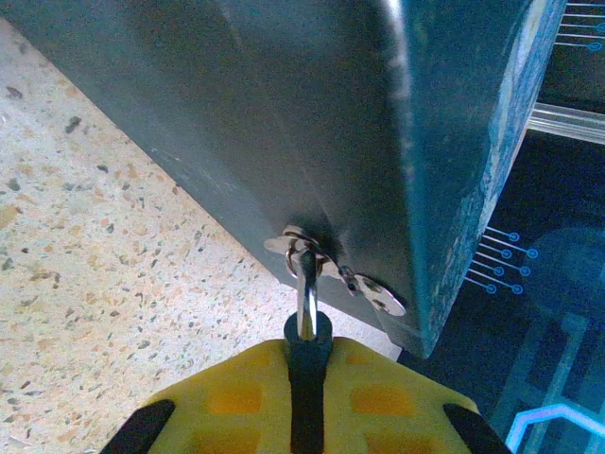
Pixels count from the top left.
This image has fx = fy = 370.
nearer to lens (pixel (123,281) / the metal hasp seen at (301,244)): The metal hasp seen at (301,244)
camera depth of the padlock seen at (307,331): 78 mm
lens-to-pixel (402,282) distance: 79 mm
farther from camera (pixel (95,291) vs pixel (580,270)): Pixel (580,270)
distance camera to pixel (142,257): 112 mm
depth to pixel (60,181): 85 mm
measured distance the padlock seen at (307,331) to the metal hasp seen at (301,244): 21 mm
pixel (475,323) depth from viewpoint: 673 mm
